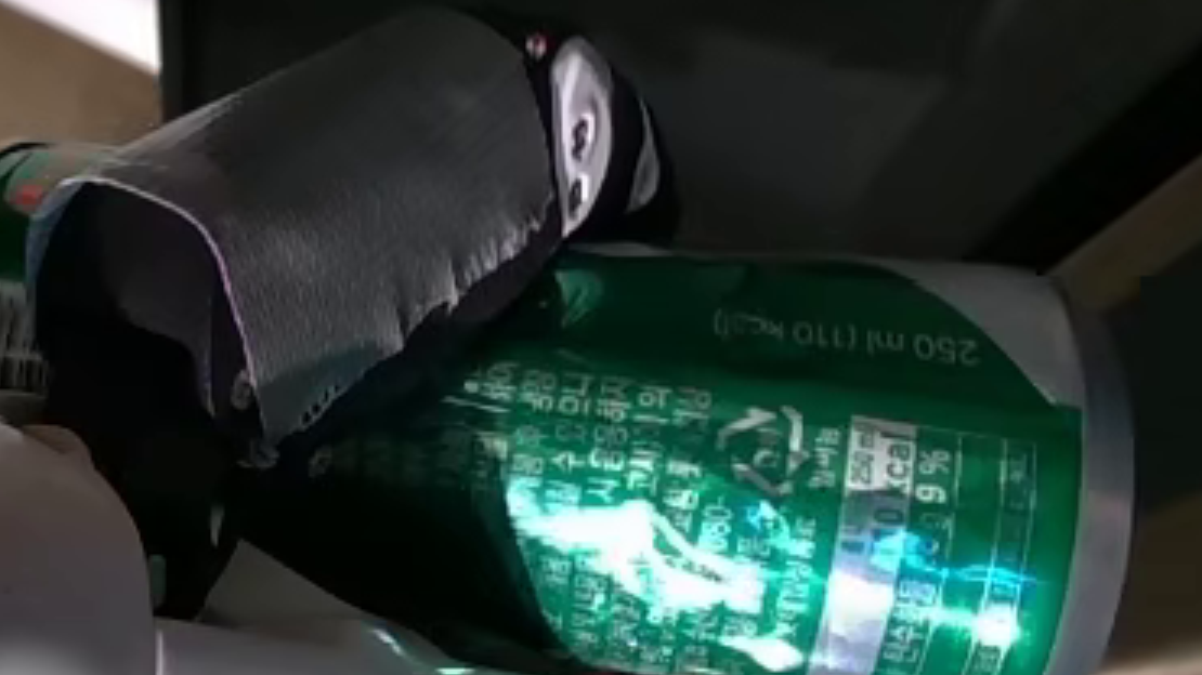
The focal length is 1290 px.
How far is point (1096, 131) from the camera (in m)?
0.209
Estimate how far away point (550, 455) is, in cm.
13.4
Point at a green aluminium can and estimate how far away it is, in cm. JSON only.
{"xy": [813, 481], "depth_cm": 12.7}
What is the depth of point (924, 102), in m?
0.221
